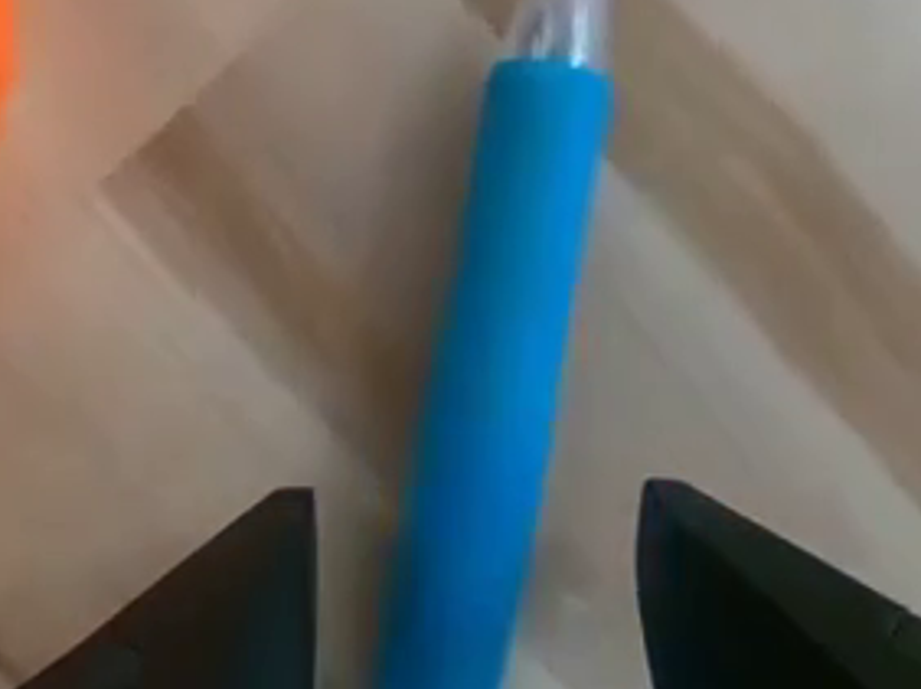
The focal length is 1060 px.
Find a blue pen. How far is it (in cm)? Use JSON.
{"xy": [501, 344], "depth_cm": 10.5}
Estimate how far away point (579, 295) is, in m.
0.117
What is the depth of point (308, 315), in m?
0.116
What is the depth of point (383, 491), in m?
0.117
